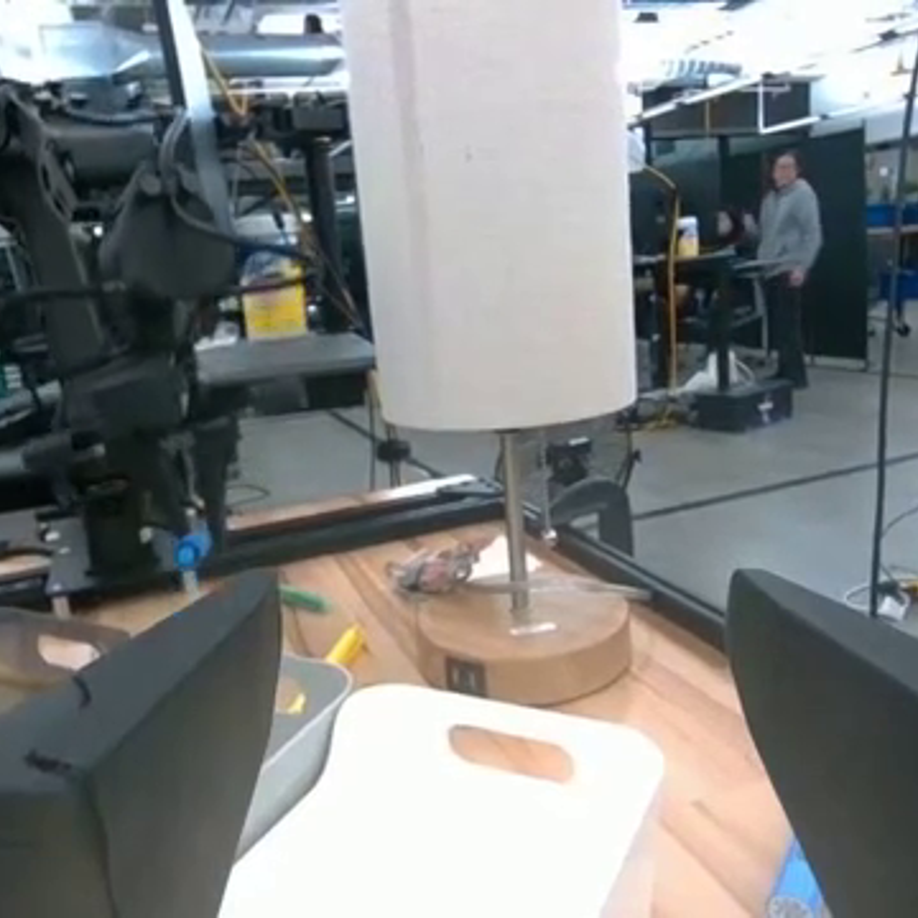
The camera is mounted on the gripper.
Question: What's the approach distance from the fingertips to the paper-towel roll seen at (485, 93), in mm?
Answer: 330 mm

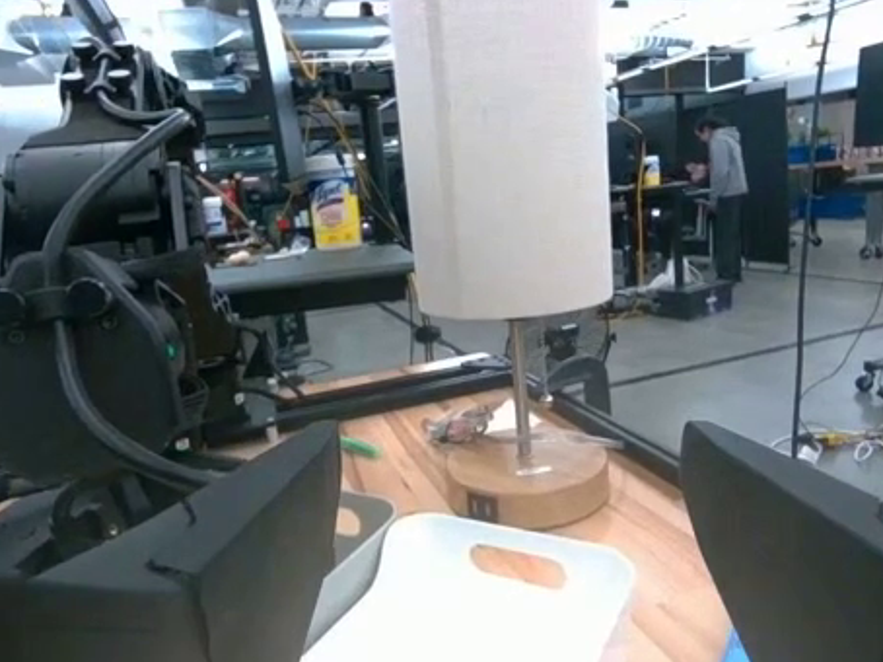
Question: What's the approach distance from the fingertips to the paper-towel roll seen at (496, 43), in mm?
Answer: 331 mm

